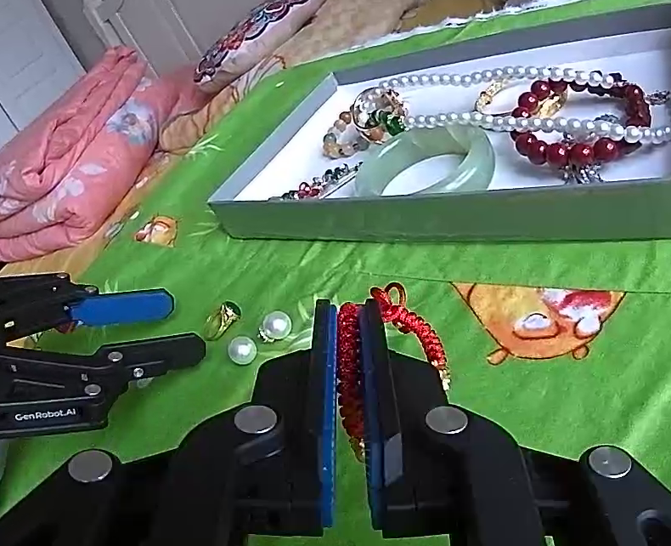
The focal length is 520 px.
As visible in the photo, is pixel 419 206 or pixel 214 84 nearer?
pixel 419 206

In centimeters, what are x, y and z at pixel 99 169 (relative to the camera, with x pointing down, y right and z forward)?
(-21.9, -53.6, 108.7)

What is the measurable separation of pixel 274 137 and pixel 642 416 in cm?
31.0

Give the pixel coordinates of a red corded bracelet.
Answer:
(408, 320)

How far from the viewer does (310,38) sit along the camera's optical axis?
0.952 meters

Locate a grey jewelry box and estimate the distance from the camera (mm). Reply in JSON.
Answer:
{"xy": [464, 218], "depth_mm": 223}

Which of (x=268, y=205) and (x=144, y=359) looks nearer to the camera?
(x=144, y=359)

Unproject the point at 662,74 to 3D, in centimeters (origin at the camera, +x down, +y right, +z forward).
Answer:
(-10.6, 18.8, 24.1)

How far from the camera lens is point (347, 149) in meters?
0.347

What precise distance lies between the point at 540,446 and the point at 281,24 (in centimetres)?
102.1

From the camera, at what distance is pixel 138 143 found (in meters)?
1.185

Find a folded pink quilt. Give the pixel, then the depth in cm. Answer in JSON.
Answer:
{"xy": [73, 154], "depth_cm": 106.2}

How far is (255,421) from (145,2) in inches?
72.98

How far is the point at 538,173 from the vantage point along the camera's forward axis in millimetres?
241

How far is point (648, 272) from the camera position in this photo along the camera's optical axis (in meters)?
0.173

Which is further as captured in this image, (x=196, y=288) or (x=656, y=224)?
(x=196, y=288)

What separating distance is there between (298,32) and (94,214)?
596 mm

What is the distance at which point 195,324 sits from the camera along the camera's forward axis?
300 millimetres

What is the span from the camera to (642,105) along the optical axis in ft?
0.719

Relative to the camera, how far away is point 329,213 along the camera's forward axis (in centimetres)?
27.2
